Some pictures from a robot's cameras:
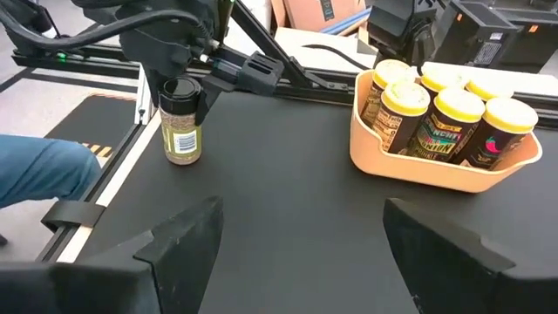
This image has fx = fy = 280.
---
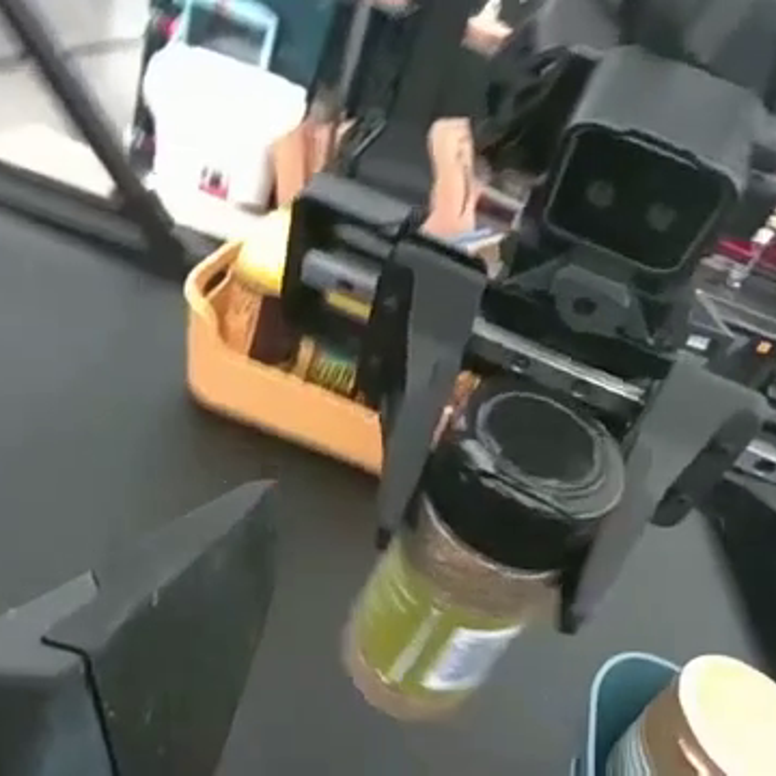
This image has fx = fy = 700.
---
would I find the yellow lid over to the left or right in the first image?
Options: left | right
right
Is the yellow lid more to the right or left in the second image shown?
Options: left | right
right
